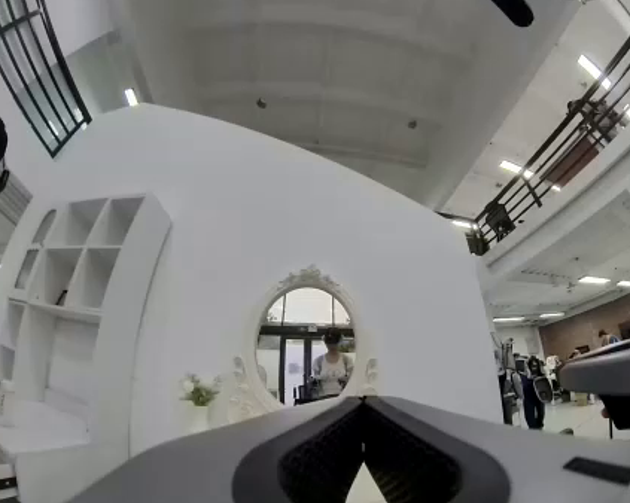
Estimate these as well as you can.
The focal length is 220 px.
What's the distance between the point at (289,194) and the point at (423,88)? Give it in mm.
About 4133mm
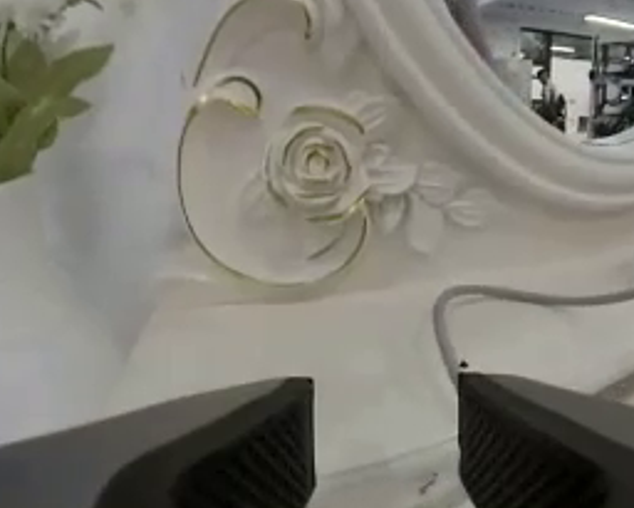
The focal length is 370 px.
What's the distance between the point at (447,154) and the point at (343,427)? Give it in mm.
About 172mm
